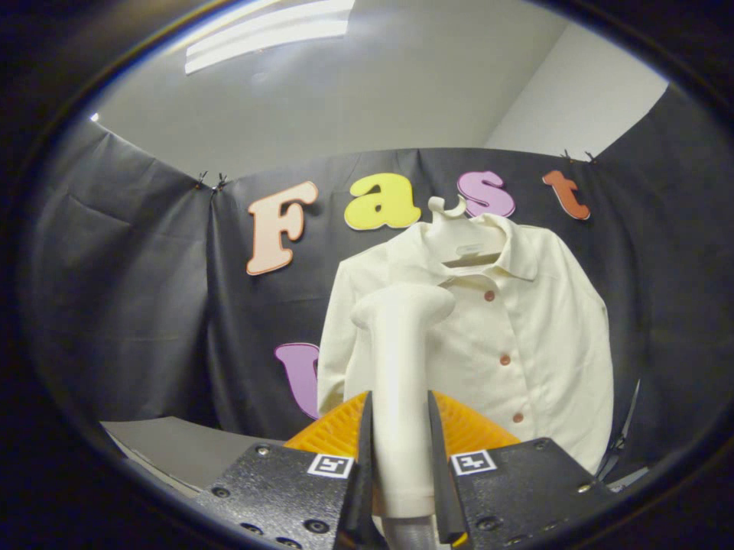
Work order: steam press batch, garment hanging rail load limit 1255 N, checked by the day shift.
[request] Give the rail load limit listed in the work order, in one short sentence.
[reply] The rail load limit is 1255 N.
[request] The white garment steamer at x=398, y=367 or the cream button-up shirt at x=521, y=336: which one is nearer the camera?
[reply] the white garment steamer
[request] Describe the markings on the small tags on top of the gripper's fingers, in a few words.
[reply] Black-and-white square marker patterns
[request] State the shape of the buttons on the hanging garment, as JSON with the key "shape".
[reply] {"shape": "round"}
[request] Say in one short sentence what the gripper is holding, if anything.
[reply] The gripper is holding a white object with a long handle and a wider, flared top.
